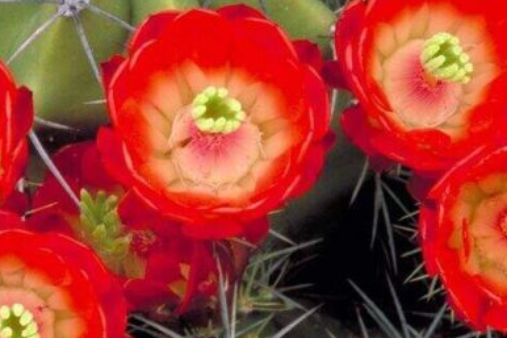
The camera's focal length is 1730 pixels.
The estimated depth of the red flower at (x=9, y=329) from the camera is 322 mm.
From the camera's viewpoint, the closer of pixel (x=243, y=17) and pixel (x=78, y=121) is pixel (x=243, y=17).
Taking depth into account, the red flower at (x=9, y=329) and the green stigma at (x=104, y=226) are 27 mm apart.
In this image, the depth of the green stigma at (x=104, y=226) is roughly 329 mm.
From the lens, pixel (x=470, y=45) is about 335 mm away.
